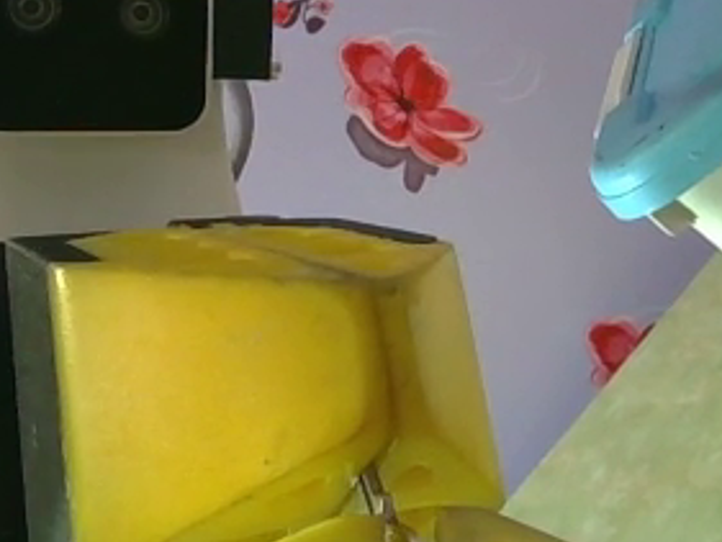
Query: Find the distance between the spot at pixel [65, 24] and the camera. (in cm) Answer in JSON.
Result: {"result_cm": 16.7}
Query: What depth does the camera see the spot at pixel [576, 173] at? (in cm) Answer in JSON.
Result: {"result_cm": 74.1}
Query: Please determine whether the spot at pixel [222, 507] is closer to the camera than the spot at pixel [479, 150]. Answer in JSON.
Result: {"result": true}
Query: Check if the spot at pixel [170, 317] is closer to camera than the spot at pixel [124, 178]. Answer in JSON.
Result: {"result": true}
Query: Could you tell me how far apart the spot at pixel [170, 317] and the spot at pixel [65, 24] really are? (in cm) Answer in JSON.
Result: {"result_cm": 8.8}
Query: Could you tell me how far apart the spot at pixel [576, 173] and the spot at pixel [222, 507] really are? (in cm) Answer in JSON.
Result: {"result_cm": 67.5}
Query: Distance from camera to the spot at pixel [476, 471]: does it exceed 7cm? Answer in JSON.
Result: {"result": true}
